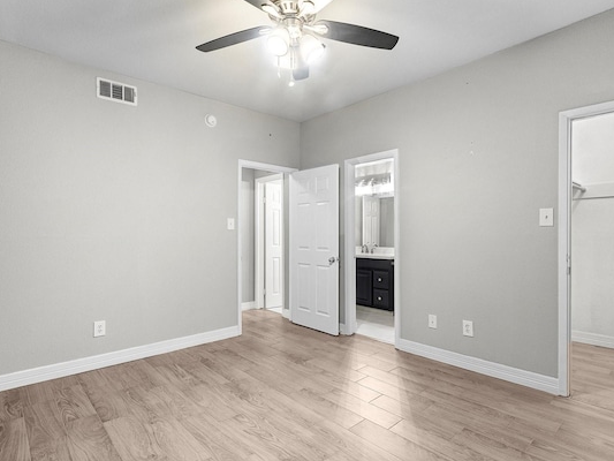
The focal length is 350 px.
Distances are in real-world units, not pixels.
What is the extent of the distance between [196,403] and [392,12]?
9.98ft

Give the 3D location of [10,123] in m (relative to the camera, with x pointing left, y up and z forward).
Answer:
(2.34, 0.84, 2.85)

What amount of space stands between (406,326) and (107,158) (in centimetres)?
330

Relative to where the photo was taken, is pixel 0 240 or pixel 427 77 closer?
pixel 0 240

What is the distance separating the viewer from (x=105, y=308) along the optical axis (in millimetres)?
3275

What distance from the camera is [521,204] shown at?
9.18 ft

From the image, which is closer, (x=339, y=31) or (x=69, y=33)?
(x=339, y=31)

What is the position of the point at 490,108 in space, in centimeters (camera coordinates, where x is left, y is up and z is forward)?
(-157, 104, 299)

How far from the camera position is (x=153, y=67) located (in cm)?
324

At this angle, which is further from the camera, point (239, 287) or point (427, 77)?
point (239, 287)

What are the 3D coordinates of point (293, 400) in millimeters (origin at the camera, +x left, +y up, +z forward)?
(98, -1234, 2557)

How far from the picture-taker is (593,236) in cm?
370

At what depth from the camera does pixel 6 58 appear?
112 inches

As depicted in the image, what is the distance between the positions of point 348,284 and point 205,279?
5.40 ft

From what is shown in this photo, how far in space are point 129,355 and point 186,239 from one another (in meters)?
1.24

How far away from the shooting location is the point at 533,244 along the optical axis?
2.72m

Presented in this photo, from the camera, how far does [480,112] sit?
3049 mm

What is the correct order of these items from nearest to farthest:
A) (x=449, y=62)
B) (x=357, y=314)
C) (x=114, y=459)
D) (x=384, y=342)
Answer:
(x=114, y=459)
(x=449, y=62)
(x=384, y=342)
(x=357, y=314)

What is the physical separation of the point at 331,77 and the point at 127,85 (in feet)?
6.40

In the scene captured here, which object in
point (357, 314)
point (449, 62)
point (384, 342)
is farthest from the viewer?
point (357, 314)

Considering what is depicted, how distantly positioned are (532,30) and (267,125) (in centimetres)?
291

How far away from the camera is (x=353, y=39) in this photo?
2.14 metres

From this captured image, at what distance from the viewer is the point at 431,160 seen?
3.40m
